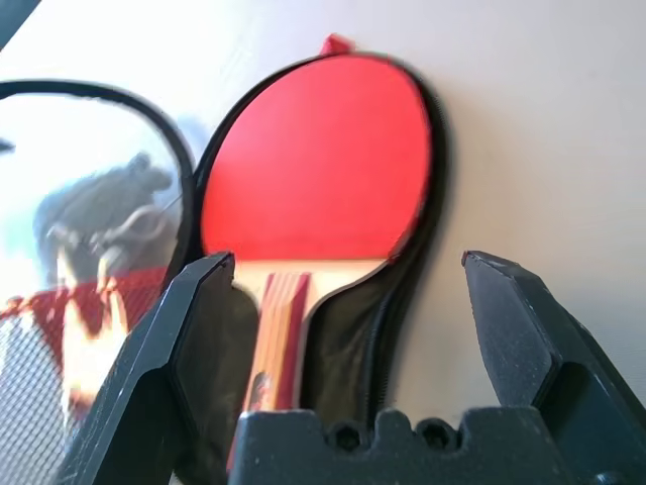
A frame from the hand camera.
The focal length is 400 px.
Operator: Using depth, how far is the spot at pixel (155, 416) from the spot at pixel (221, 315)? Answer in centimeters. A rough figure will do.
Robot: My estimate is 4 cm.
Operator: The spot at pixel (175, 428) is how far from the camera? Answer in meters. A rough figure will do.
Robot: It's about 0.08 m away.
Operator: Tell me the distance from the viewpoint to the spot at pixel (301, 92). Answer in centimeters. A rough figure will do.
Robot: Around 28 cm.
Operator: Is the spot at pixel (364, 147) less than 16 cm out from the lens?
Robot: No.
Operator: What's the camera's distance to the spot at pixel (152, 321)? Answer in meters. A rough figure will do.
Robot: Approximately 0.09 m.
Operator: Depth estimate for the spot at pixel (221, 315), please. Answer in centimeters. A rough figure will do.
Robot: About 11 cm.
